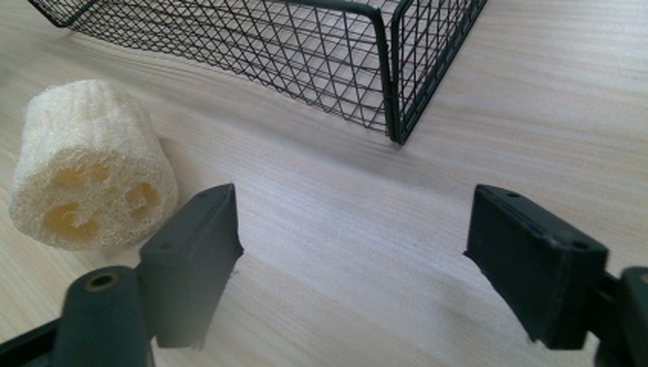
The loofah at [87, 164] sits 143 mm from the camera.
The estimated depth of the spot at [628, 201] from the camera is 134 mm.
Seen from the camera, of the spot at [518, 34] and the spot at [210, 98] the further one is the spot at [210, 98].
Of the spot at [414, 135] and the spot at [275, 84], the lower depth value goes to the spot at [414, 135].
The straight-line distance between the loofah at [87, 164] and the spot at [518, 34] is 232 mm.
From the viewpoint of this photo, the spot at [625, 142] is 145 mm away.
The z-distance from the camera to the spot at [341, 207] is 165 mm.
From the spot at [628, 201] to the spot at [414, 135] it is 92 mm.
